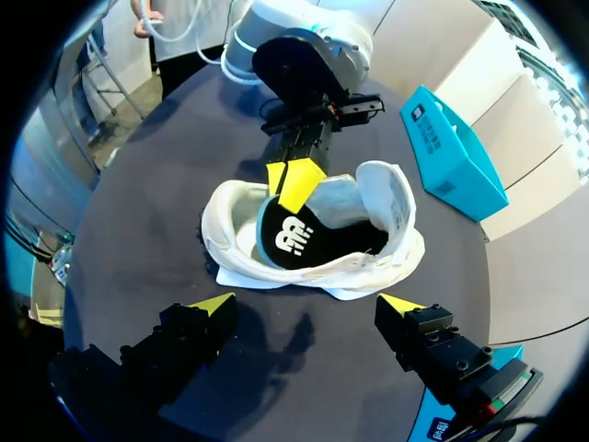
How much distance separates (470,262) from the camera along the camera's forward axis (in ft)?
1.202

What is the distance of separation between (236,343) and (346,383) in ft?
0.508

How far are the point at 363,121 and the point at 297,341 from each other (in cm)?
24.6

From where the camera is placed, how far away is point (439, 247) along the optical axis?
0.339 metres

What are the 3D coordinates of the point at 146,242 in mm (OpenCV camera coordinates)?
(-208, 21, 188)

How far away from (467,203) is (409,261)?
361 mm

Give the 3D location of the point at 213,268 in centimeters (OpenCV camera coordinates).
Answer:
(-11.2, 4.9, 20.8)

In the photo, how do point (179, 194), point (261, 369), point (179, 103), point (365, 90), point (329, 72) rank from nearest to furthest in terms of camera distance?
1. point (329, 72)
2. point (261, 369)
3. point (179, 194)
4. point (179, 103)
5. point (365, 90)

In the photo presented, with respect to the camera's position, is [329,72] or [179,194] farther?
[179,194]

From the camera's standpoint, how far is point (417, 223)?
13.37 inches

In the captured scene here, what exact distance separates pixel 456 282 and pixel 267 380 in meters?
0.408

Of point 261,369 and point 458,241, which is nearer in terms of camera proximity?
point 261,369

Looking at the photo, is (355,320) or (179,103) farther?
(179,103)

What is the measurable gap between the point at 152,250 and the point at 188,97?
1.128 ft

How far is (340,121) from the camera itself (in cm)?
15.9

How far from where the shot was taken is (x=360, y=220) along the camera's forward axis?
19.9cm

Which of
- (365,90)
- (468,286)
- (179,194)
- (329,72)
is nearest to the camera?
(329,72)

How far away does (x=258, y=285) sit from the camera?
0.207 meters

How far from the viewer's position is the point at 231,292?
0.205 m

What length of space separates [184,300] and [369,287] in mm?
221

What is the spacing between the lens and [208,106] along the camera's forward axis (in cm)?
30.1

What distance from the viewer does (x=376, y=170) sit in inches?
5.17

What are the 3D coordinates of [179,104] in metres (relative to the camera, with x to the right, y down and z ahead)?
(-0.273, -0.260, 0.284)
